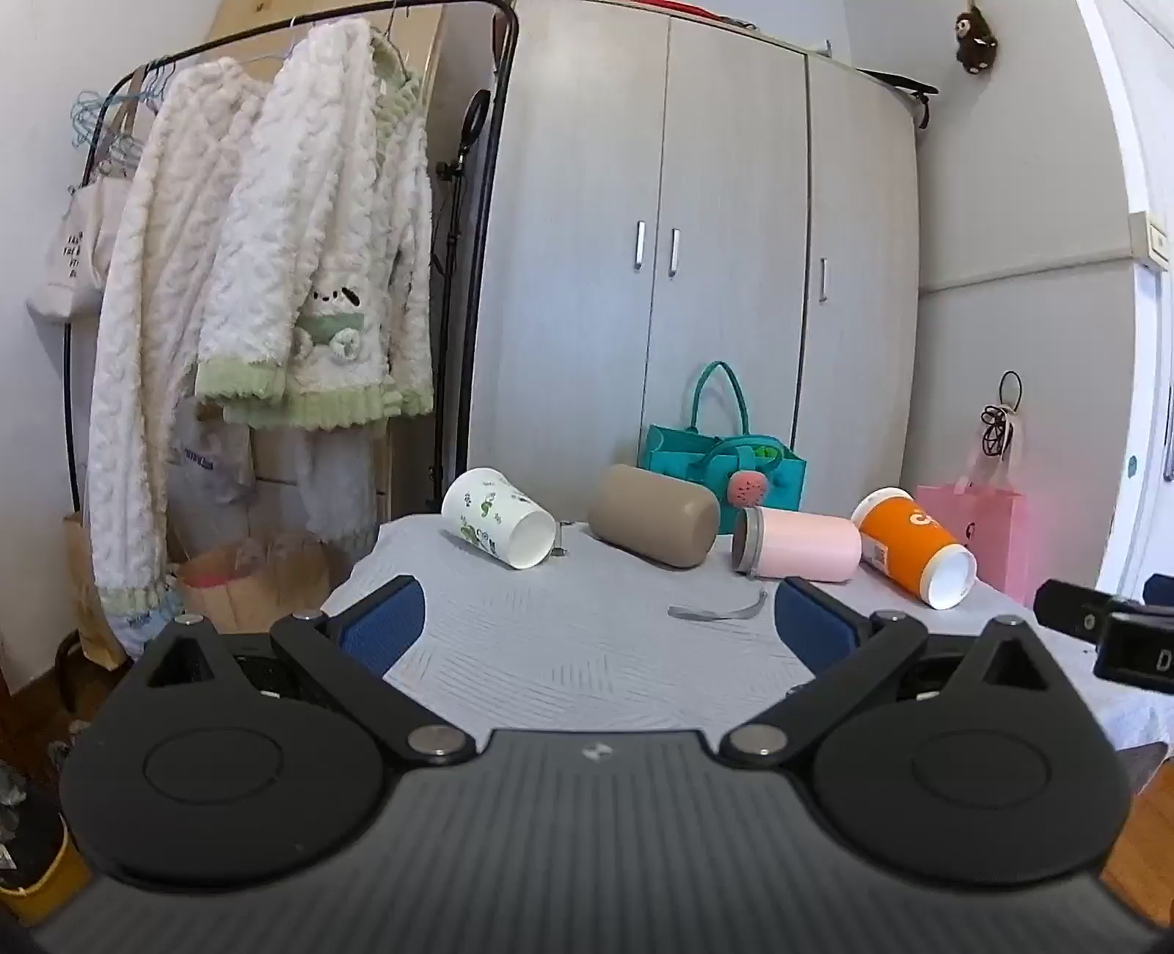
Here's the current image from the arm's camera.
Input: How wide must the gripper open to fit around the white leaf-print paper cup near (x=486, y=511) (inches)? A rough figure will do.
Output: 2 inches or so.
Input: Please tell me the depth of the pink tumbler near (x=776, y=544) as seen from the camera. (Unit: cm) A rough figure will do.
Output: That's 44 centimeters.
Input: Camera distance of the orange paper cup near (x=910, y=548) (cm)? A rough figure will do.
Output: It's about 43 centimeters away.
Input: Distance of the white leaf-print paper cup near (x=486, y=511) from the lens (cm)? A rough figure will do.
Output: About 43 centimeters.
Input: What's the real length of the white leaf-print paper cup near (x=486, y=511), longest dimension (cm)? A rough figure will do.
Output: 10 centimeters end to end.
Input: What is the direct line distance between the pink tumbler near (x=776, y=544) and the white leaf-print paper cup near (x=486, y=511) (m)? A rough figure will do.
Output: Close to 0.24 meters.
